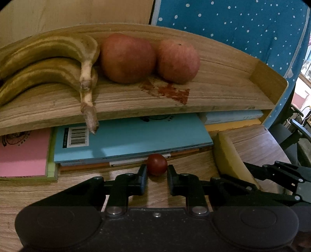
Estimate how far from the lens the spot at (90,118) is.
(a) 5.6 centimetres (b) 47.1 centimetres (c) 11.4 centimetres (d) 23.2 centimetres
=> c
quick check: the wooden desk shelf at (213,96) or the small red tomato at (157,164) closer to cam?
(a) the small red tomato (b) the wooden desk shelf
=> a
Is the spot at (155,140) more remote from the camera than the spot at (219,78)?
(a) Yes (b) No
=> b
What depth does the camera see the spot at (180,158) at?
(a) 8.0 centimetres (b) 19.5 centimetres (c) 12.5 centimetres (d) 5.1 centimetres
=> b
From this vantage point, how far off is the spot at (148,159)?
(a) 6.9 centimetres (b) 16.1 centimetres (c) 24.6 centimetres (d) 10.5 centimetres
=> b
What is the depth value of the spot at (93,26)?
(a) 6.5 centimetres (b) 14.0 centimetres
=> b
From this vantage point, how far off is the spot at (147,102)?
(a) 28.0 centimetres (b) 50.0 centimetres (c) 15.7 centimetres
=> c
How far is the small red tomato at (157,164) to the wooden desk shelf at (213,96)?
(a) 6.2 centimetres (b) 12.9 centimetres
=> b
